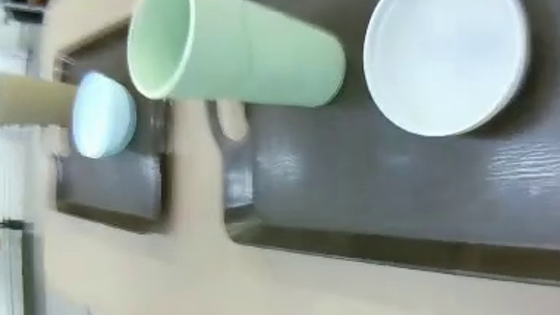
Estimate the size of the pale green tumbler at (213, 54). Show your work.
Physical span ~ 17.2 cm
Opposite edges: (131, 21), (328, 100)
Apparent span = sqrt((328 - 131)**2 + (100 - 21)**2) = 212 px
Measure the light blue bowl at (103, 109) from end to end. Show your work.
Physical span ~ 10.6 cm
Opposite edges: (104, 76), (104, 157)
Apparent span = 157 - 76 = 81 px
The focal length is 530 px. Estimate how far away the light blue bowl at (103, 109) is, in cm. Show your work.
Depth = focal length * physical span / apparent span = 530 * 10.6 / 81 = 69.4 cm
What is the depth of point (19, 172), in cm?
388.4
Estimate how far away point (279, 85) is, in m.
0.40
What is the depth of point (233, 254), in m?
0.55
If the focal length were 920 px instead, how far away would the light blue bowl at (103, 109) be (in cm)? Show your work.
Depth = focal length * physical span / apparent span = 920 * 10.6 / 81 = 120.4 cm
